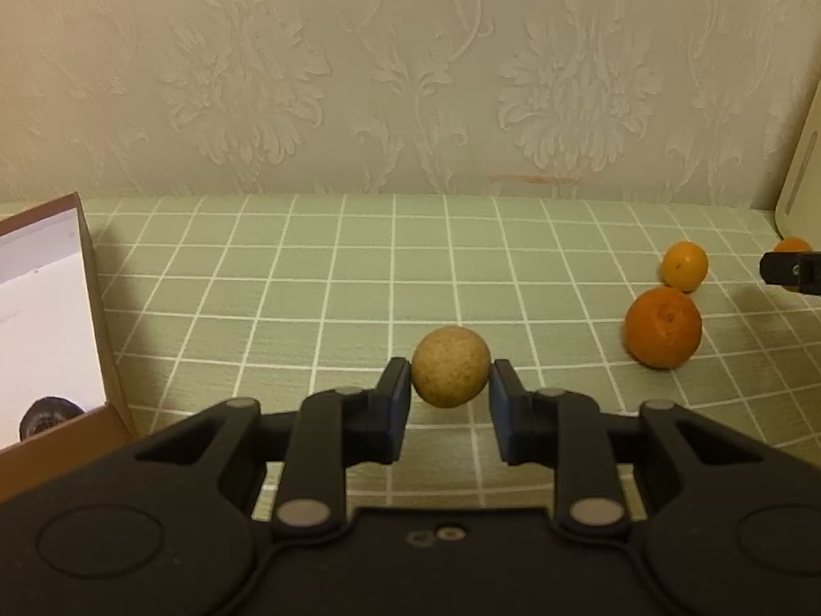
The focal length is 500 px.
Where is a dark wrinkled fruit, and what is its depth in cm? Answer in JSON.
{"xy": [46, 412], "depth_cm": 15.1}
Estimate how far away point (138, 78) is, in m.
0.322
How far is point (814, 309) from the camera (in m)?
0.300
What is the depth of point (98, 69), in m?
0.310
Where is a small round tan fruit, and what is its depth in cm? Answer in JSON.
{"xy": [451, 360], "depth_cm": 14.3}
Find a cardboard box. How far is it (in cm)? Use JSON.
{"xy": [38, 339], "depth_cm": 21.6}
